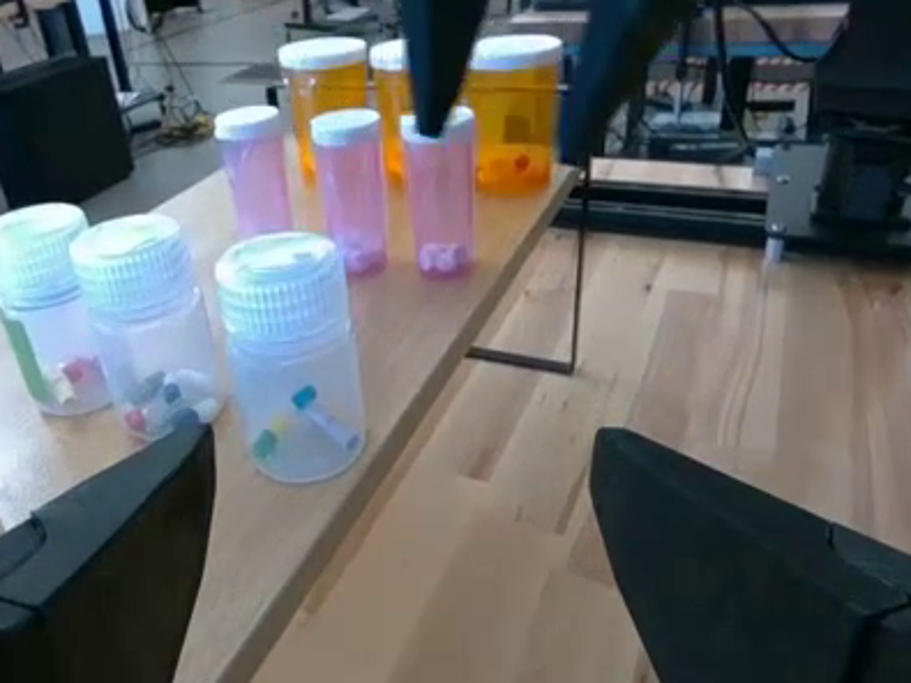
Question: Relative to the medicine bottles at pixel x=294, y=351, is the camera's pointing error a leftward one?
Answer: no

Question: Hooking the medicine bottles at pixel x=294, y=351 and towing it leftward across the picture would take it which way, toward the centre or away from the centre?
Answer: away from the centre

